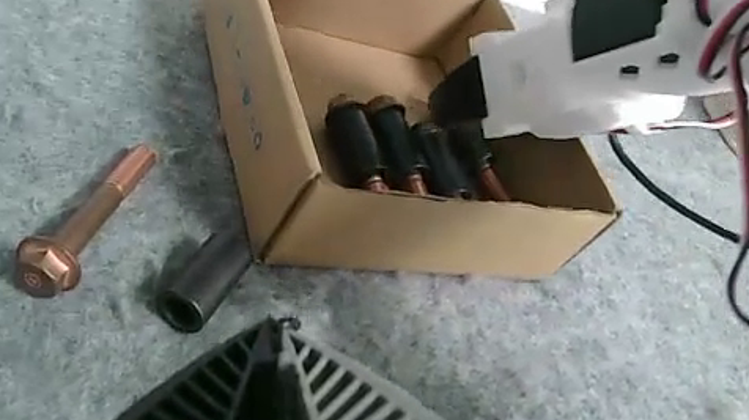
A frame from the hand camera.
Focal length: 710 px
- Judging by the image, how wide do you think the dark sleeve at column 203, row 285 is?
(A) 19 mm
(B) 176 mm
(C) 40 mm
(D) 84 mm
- (A)
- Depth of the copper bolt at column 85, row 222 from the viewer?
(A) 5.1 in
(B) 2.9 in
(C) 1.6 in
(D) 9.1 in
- (D)
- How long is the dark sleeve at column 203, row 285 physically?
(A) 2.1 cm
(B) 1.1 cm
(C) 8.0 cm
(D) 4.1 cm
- (D)
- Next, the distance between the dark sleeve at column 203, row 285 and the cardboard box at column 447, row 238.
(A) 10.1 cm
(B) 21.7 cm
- (A)
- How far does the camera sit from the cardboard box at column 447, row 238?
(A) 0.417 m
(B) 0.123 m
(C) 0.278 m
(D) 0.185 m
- (C)
